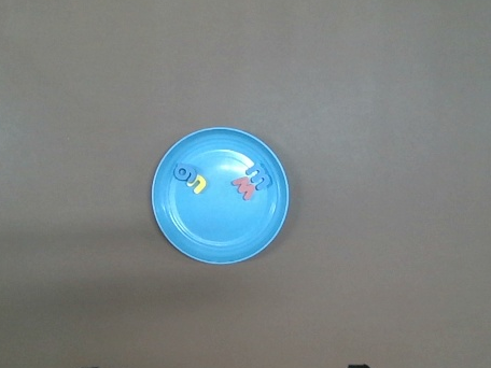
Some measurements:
| the blue plate at (221, 186) depth (from camera) | 61.7 cm |
| the blue plate at (221, 186) width (real) | 19.7 cm |
